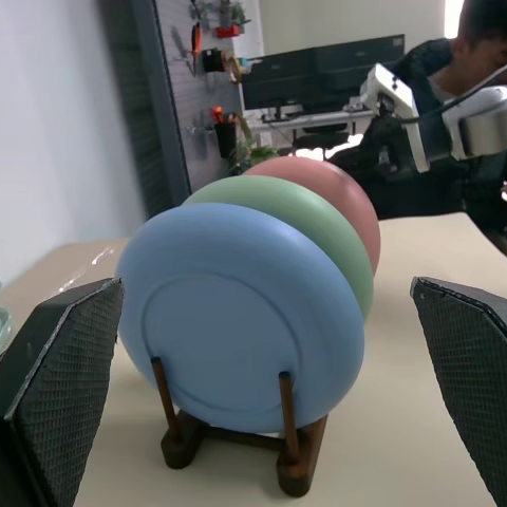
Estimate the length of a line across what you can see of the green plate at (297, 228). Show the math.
Actual size ≈ 13.7 cm
Edges: (220, 180), (372, 275)
Size in pixels = √((372 - 220)² + (275 - 180)²) = 179 px
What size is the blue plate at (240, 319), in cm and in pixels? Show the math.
Actual size ≈ 17.5 cm
Edges: (135, 235), (340, 400)
Size in pixels = √((340 - 135)² + (400 - 235)²) = 263 px
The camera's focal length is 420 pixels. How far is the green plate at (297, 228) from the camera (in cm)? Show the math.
Depth = focal length × actual size / size in pixels = 420 × 13.7 / 179 = 32.1 cm
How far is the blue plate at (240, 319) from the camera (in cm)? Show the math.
Depth = focal length × actual size / size in pixels = 420 × 17.5 / 263 = 27.9 cm
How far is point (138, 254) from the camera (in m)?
0.275
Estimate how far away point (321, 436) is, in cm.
31.8
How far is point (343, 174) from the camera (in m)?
0.391
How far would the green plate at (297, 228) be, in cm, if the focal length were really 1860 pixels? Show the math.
Depth = focal length × actual size / size in pixels = 1860 × 13.7 / 179 = 142.4 cm
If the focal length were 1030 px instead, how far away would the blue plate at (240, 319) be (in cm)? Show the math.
Depth = focal length × actual size / size in pixels = 1030 × 17.5 / 263 = 68.5 cm
